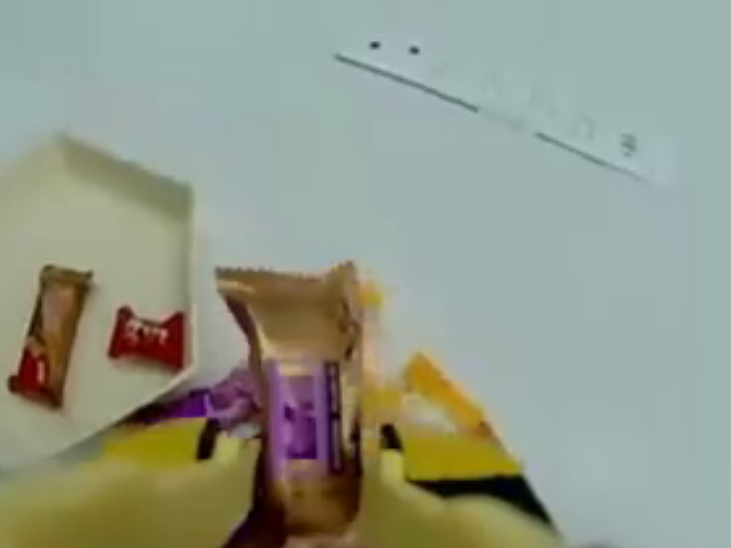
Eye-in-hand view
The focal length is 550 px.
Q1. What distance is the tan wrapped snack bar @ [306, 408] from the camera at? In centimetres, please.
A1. 11.3 centimetres.

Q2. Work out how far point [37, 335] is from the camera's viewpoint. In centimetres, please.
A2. 26.8 centimetres.

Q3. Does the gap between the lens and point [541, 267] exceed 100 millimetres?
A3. Yes.

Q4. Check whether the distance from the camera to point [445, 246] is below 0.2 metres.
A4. No.

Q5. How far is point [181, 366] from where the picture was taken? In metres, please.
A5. 0.274 metres.

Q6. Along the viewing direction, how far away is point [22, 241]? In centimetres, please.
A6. 30.7 centimetres.

